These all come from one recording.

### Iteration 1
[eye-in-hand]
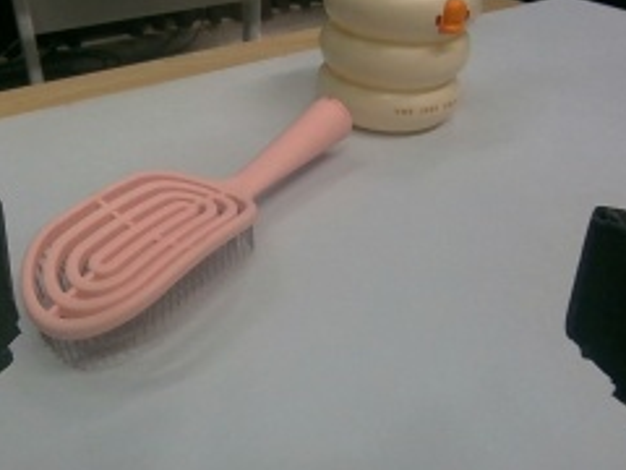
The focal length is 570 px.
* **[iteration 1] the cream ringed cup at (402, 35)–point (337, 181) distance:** 10 centimetres.

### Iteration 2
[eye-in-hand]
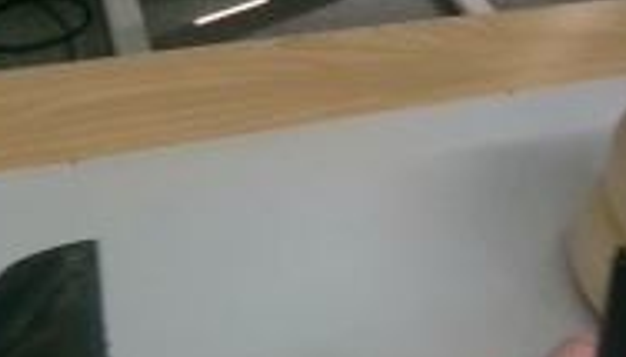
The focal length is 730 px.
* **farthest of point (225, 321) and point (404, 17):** Point (404, 17).
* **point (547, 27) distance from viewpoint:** 44 centimetres.
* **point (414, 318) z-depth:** 24 centimetres.
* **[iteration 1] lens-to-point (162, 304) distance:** 26 centimetres.
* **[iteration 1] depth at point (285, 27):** 231 centimetres.
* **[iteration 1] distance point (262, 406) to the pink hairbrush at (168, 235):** 8 centimetres.
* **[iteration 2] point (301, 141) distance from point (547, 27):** 20 centimetres.
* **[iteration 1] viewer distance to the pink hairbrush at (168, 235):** 24 centimetres.
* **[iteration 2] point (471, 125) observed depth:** 33 centimetres.
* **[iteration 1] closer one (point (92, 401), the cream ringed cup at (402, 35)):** Point (92, 401).
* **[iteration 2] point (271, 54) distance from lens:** 39 centimetres.
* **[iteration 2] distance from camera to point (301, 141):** 31 centimetres.
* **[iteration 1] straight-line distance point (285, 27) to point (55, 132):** 209 centimetres.
